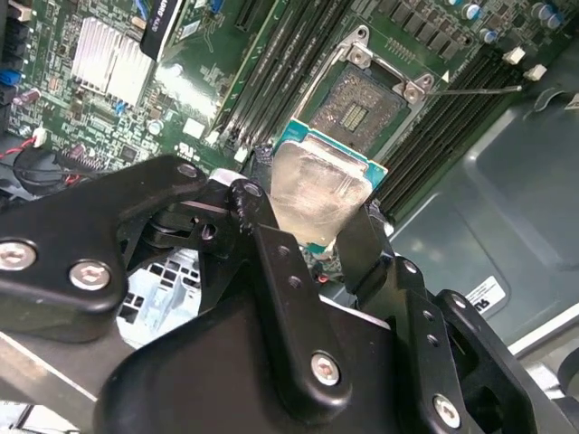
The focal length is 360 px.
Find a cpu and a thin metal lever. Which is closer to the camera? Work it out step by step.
Cpu: at (317, 191), depth ≈ 14.5 cm
Thin metal lever: at (475, 89), depth ≈ 22.1 cm
Comparison: 14.5 < 22.1
Closer: cpu
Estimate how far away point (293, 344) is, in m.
0.063
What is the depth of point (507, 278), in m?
0.199
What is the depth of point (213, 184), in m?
0.116
